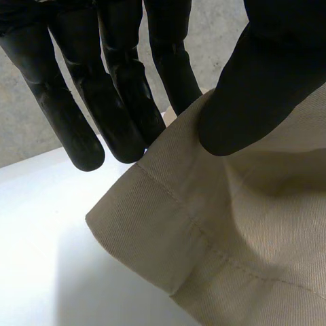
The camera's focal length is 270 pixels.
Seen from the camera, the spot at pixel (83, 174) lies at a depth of 48.1 cm.
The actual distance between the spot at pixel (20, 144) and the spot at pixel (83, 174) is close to 23.4 cm.
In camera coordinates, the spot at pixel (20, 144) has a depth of 60.8 cm.
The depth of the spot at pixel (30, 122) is 60.4 cm.
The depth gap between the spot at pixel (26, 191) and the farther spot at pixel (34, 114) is 13.8 cm.
